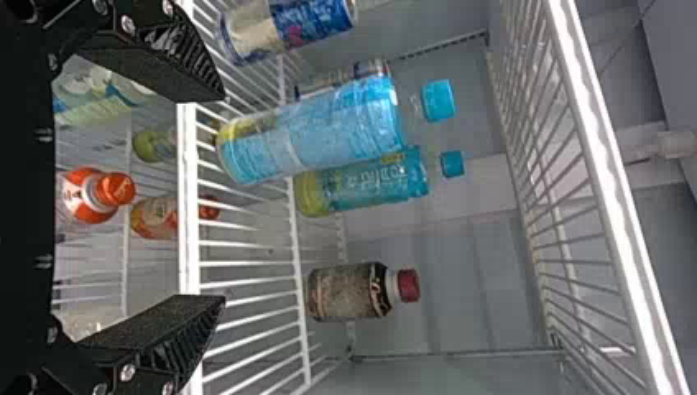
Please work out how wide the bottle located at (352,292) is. Best guess: 2.4 inches.
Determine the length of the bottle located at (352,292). It measures roughly 5.1 inches.
